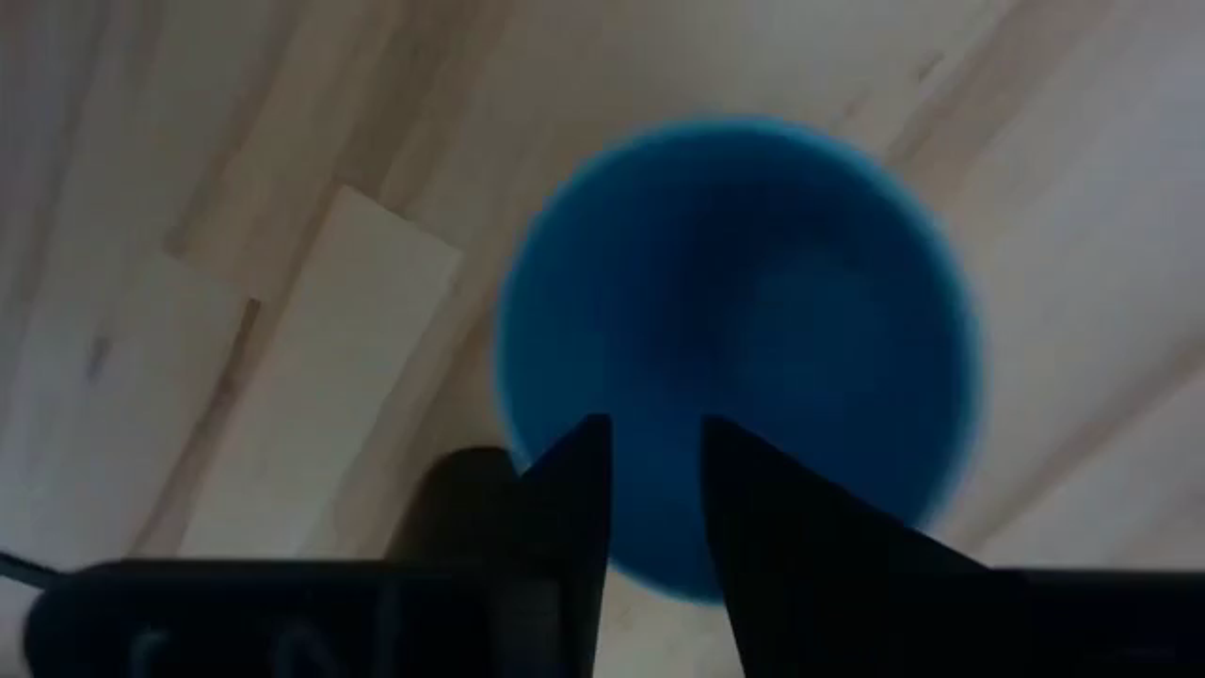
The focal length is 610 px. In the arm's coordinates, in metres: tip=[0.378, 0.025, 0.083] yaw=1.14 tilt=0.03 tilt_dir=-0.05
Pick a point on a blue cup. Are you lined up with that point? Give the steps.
Blue cup: at (735, 290)
Where the gripper would land: (641, 330)
Offset right in the picture: about 0.028 m
Offset up in the picture: about 0.008 m
Picture right, in the arm's axes = (cos(yaw), sin(yaw)) = (cos(1.14), sin(1.14)) = (0.418, 0.909)
Picture up, in the arm's axes = (-sin(yaw), cos(yaw)) = (-0.909, 0.418)
Move = offset right * picture right + offset up * picture up = 0.028 * (0.418, 0.909) + 0.008 * (-0.909, 0.418) = (0.004, 0.029) m
Goal = tip + move = (0.378, 0.025) + (0.004, 0.029) = (0.382, 0.054) m
Length of the move = sqrt(0.004^2 + 0.029^2) = 0.029 m
Lined up (within 0.02 m)? 0.029 >= 0.02, so no
